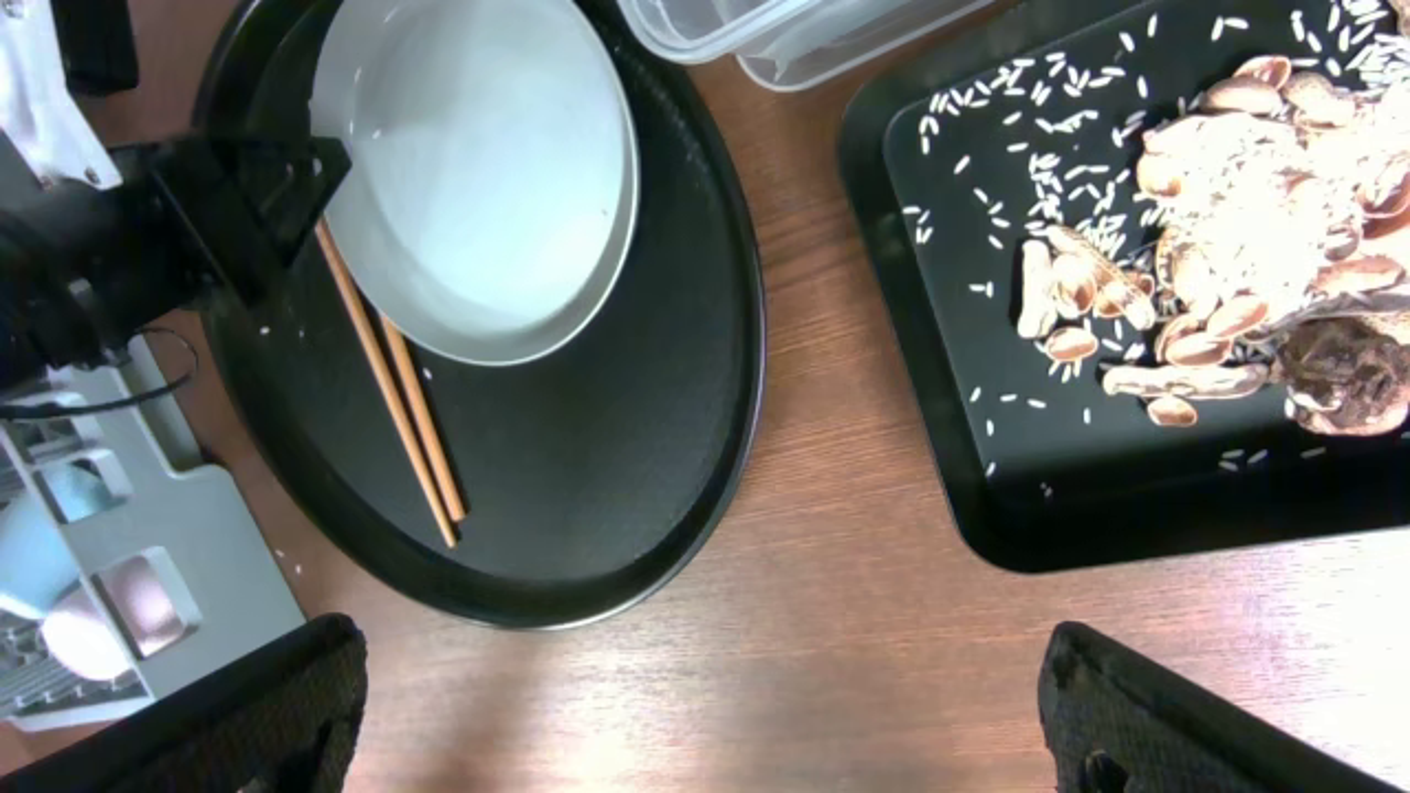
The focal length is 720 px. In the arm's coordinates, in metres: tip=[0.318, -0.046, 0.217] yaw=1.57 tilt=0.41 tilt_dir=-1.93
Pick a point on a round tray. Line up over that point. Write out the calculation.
Round tray: at (600, 437)
Where the gripper would land: (899, 350)
Gap right in the image ~ -0.148 m
Gap up in the image ~ -0.065 m
Image right, in the arm's axes = (cos(yaw), sin(yaw)) = (cos(1.57), sin(1.57)) = (0.001, 1.000)
Image up, in the arm's axes = (-sin(yaw), cos(yaw)) = (-1.000, 0.001)
Move = gap right * image right + gap up * image up = -0.148 * (0.001, 1.000) + (-0.065) * (-1.000, 0.001) = (0.065, -0.148) m
Goal = tip + move = (0.318, -0.046) + (0.065, -0.148) = (0.383, -0.194) m
Distance to move = sqrt(0.065**2 + (-0.148)**2) = 0.162 m
Lined up before moving (within 0.02 m)? 0.162 >= 0.02, so no
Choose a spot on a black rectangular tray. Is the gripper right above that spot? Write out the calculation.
Black rectangular tray: at (1109, 492)
Where the gripper would land: (899, 350)
Gap right in the image ~ 0.082 m
Gap up in the image ~ -0.056 m
Image right, in the arm's axes = (cos(yaw), sin(yaw)) = (cos(1.57), sin(1.57)) = (0.001, 1.000)
Image up, in the arm's axes = (-sin(yaw), cos(yaw)) = (-1.000, 0.001)
Move = gap right * image right + gap up * image up = 0.082 * (0.001, 1.000) + (-0.056) * (-1.000, 0.001) = (0.056, 0.082) m
Goal = tip + move = (0.318, -0.046) + (0.056, 0.082) = (0.374, 0.036) m
Distance to move = sqrt(0.056**2 + 0.082**2) = 0.099 m
Lined up (within 0.02 m)? 0.099 >= 0.02, so no
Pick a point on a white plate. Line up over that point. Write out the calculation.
White plate: at (468, 87)
Where the gripper would land: (899, 350)
Gap right in the image ~ -0.210 m
Gap up in the image ~ 0.105 m
Image right, in the arm's axes = (cos(yaw), sin(yaw)) = (cos(1.57), sin(1.57)) = (0.001, 1.000)
Image up, in the arm's axes = (-sin(yaw), cos(yaw)) = (-1.000, 0.001)
Move = gap right * image right + gap up * image up = -0.210 * (0.001, 1.000) + 0.105 * (-1.000, 0.001) = (-0.105, -0.210) m
Goal = tip + move = (0.318, -0.046) + (-0.105, -0.210) = (0.213, -0.256) m
Distance to move = sqrt((-0.105)**2 + (-0.210)**2) = 0.235 m
Lined up before moving (within 0.02 m)? 0.235 >= 0.02, so no
